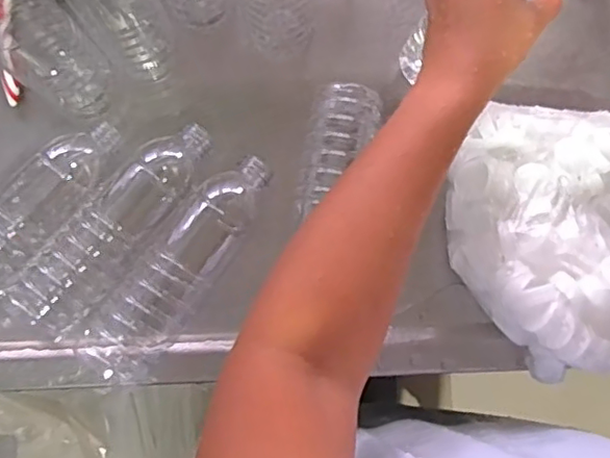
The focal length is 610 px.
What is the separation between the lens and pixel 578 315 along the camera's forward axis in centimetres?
41.3

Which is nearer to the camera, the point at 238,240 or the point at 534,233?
the point at 534,233

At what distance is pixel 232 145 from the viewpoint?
536mm

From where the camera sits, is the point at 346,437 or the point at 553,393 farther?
the point at 553,393

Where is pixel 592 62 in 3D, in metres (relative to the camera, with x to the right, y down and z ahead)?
(0.253, -0.146, 0.537)

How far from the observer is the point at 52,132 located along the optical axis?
0.546m

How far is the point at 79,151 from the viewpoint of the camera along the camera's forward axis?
0.506 metres

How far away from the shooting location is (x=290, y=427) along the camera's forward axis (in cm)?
27.9

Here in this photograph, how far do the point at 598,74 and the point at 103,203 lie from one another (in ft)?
1.459

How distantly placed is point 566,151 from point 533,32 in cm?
10.0

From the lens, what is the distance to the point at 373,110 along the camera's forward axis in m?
0.489

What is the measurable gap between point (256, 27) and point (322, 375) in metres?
0.339

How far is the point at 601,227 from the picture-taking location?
0.438 m

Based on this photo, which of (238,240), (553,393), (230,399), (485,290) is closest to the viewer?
(230,399)

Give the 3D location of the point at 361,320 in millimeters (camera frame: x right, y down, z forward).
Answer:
(31, 50, 335)

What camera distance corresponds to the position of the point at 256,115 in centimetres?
53.5

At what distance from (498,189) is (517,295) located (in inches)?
3.16

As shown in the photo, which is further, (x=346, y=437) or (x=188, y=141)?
(x=188, y=141)

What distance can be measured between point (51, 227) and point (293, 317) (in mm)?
281

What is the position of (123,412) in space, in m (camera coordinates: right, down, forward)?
(-0.193, 0.195, 0.644)

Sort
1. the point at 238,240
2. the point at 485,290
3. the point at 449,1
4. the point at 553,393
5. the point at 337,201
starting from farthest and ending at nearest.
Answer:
the point at 553,393 → the point at 238,240 → the point at 485,290 → the point at 449,1 → the point at 337,201

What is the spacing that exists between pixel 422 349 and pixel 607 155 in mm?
207

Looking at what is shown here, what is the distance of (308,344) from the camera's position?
12.39 inches
